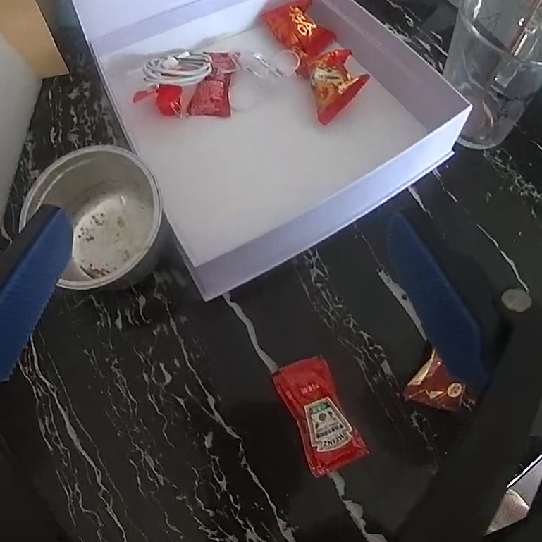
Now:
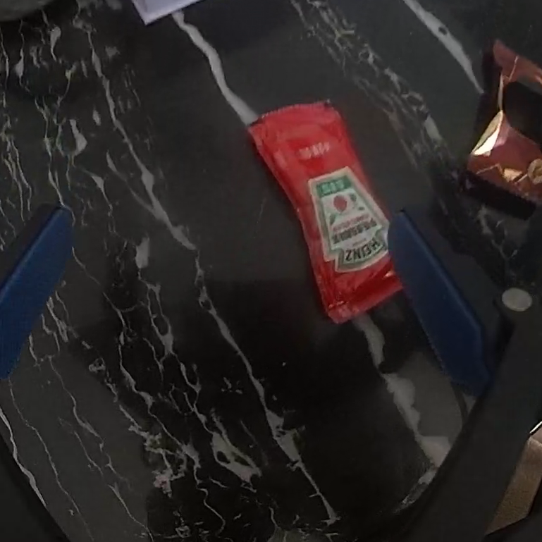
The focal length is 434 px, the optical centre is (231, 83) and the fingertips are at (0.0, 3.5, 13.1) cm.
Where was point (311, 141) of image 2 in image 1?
[308, 383]
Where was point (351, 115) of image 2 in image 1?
[334, 362]
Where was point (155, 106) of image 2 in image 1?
[213, 356]
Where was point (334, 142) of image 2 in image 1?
[322, 382]
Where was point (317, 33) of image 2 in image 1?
[317, 308]
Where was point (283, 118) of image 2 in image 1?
[292, 369]
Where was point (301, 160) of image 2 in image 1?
[301, 394]
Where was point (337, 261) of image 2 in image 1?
[319, 446]
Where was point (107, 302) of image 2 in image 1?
[188, 465]
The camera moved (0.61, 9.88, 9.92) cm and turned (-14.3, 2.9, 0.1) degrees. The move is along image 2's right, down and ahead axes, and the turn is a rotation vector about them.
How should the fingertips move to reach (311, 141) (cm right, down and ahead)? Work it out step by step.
Match in image 1: (308, 383)
Lens distortion: too large to triangulate
Depth ≈ 14.6 cm
Right of the camera = (x − centre x) × depth / focal length = (311 − 231) × 14.6 / 434 = 2.7 cm
Down from the camera = (y − centre y) × depth / focal length = (141 − 83) × 14.6 / 434 = 2.0 cm
Offset = (right, down, depth) − fingertips = (2.7, 2.0, 14.6) − (0.0, 3.5, 13.1) = (2.7, -1.5, 1.5) cm
Between the fingers? no
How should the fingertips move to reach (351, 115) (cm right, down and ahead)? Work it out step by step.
Match in image 1: (334, 362)
Lens distortion: too large to triangulate
Depth ≈ 15.9 cm
Right of the camera = (x − centre x) × depth / focal length = (351 − 231) × 15.9 / 434 = 4.4 cm
Down from the camera = (y − centre y) × depth / focal length = (115 − 83) × 15.9 / 434 = 1.2 cm
Offset = (right, down, depth) − fingertips = (4.4, 1.2, 15.9) − (0.0, 3.5, 13.1) = (4.4, -2.3, 2.8) cm
Between the fingers? no
